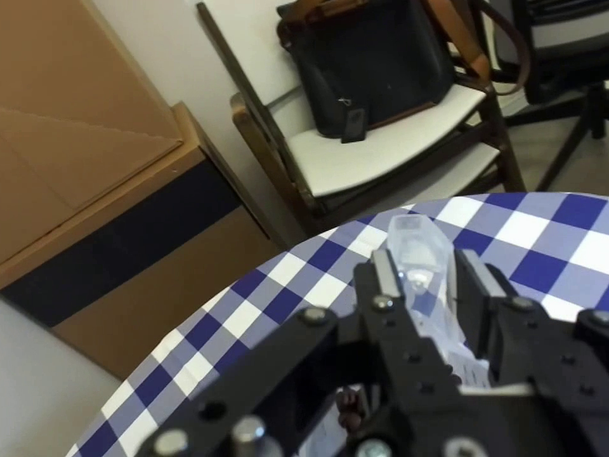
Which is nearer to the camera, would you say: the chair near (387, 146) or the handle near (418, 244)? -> Between the chair near (387, 146) and the handle near (418, 244), the one closer to the camera is the handle.
